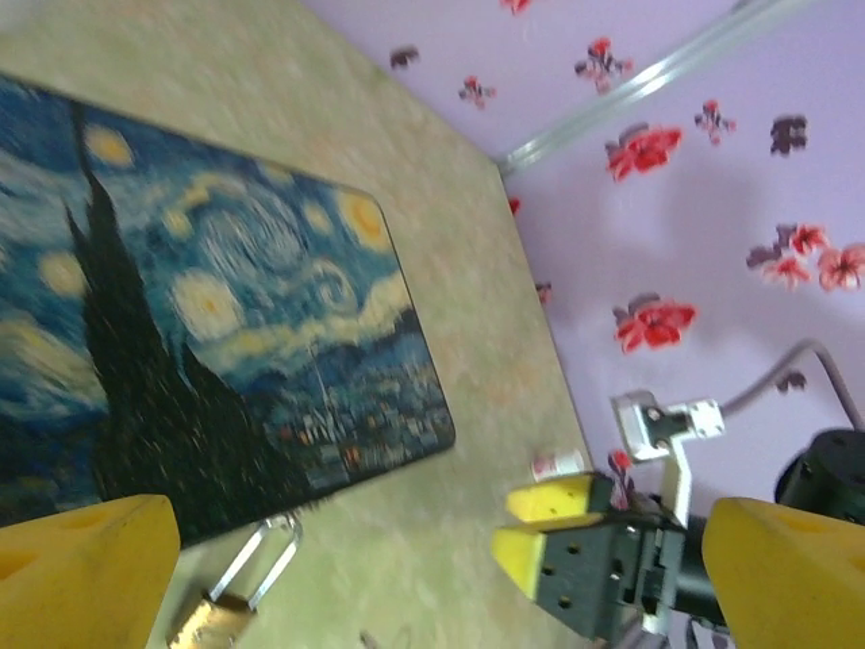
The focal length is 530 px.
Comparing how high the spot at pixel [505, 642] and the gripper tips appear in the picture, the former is lower.
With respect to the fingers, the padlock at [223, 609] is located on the left.
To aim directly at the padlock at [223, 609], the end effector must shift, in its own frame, down.
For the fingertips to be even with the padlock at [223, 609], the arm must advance 2.9 inches.
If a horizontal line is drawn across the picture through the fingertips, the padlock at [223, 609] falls below it.
